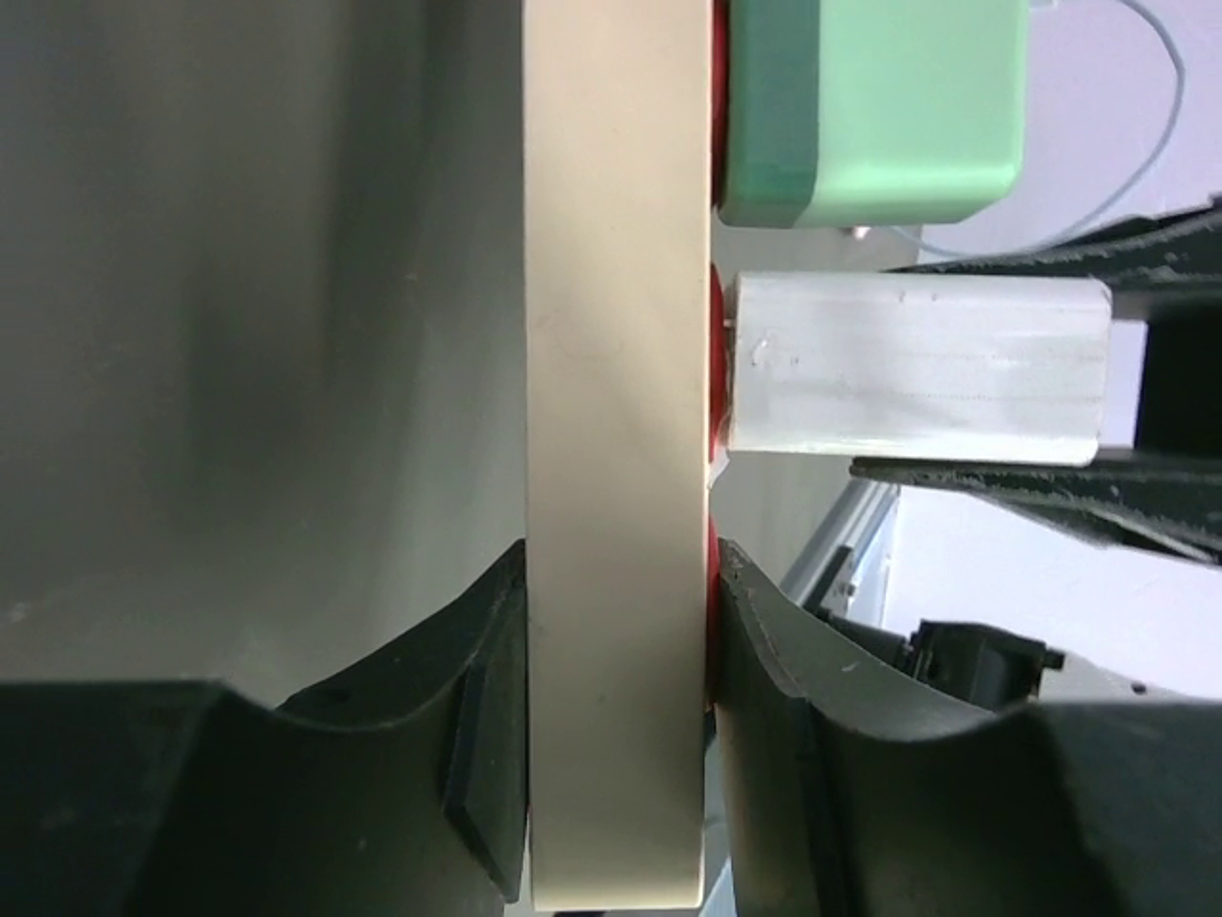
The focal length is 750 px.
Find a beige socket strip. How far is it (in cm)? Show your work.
Position in the image: (617, 77)
Edges: (527, 455), (705, 455)
Apparent size = 705 - 527 = 178 px
True size ≈ 2.7 cm
Depth = focal length * true size / apparent size = 750 * 2.7 / 178 = 11.4 cm
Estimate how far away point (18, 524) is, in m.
0.102
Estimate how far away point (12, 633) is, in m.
0.104
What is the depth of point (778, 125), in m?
0.112
